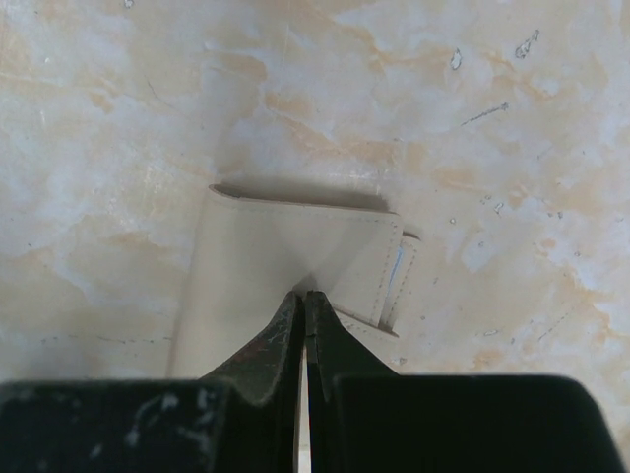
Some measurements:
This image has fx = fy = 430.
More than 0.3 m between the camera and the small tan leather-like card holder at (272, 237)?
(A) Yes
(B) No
B
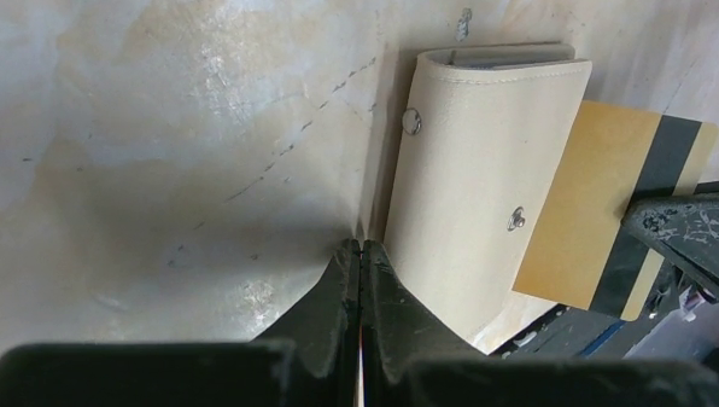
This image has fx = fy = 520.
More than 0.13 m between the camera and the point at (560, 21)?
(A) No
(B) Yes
B
